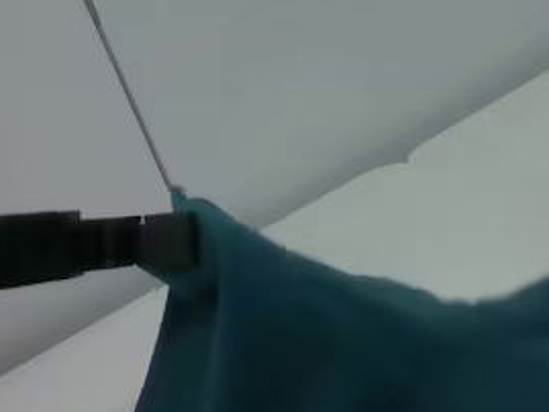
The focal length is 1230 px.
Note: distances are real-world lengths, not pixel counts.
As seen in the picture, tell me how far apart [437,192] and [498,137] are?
7.8 cm

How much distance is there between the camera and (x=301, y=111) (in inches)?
35.30

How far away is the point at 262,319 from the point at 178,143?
0.380 metres

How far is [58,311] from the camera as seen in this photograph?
2.786 ft

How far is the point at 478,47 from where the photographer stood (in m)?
0.945

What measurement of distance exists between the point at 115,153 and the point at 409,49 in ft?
0.777

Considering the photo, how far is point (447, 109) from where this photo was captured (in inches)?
37.07

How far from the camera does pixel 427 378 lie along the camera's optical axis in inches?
20.55

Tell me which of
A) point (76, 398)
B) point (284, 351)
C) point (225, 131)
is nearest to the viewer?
point (284, 351)

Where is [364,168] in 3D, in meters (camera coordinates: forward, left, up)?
(0.920, -0.067, 0.028)

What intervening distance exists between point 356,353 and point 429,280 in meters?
0.173

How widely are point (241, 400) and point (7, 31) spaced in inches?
15.45

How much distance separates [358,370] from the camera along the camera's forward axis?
515 millimetres

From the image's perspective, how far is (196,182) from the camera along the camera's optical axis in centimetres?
87.6

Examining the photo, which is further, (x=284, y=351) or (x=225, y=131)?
(x=225, y=131)

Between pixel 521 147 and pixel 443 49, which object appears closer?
pixel 521 147

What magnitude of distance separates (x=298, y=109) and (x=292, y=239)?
0.113 meters

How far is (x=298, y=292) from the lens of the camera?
50.6 centimetres

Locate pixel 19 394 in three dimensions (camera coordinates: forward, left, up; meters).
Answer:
(0.777, 0.156, -0.115)

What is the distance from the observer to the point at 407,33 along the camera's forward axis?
0.918 metres

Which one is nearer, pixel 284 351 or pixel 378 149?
pixel 284 351

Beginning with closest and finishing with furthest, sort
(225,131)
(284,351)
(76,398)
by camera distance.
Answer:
(284,351), (76,398), (225,131)

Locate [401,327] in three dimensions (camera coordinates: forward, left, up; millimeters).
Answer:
(525, -53, -51)
